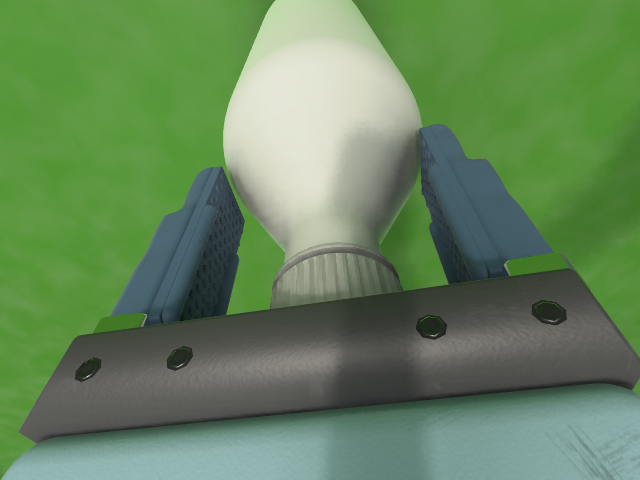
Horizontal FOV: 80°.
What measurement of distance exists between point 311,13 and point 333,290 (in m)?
0.149

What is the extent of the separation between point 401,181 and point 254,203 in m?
0.052

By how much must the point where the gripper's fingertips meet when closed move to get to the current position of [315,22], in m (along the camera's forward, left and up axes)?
(0.006, 0.004, 0.066)

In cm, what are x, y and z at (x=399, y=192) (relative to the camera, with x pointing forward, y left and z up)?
(13.1, -2.7, 1.6)

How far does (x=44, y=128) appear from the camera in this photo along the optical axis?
366mm

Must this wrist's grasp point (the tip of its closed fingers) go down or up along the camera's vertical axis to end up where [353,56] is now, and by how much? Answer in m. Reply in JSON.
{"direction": "up", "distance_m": 0.039}

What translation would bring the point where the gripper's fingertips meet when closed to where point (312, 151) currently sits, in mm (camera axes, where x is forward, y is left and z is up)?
(-36, 4, 2)

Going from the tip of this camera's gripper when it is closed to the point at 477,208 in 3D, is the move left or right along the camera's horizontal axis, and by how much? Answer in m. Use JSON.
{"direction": "right", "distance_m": 0.038}

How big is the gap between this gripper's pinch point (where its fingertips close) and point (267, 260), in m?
0.334

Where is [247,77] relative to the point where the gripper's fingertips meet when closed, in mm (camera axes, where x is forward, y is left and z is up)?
(-12, 28, 35)

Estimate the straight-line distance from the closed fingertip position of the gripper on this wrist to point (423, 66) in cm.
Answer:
23.6

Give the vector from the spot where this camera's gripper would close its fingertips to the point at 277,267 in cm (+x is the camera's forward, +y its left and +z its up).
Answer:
(33.1, 5.6, -5.9)

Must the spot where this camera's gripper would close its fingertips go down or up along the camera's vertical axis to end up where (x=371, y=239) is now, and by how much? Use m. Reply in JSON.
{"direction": "down", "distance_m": 0.024}

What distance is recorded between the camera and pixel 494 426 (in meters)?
0.047

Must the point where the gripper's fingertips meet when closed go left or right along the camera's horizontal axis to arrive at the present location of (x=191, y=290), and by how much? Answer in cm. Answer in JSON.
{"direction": "left", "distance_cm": 3.8}

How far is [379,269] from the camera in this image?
87 mm

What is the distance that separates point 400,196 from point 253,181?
2.02 inches

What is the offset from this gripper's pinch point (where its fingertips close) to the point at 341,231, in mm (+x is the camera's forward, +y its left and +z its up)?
(-53, -4, -22)

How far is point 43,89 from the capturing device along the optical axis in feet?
1.125

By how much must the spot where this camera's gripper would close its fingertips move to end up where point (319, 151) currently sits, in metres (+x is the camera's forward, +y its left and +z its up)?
(-0.037, 0.002, 0.002)
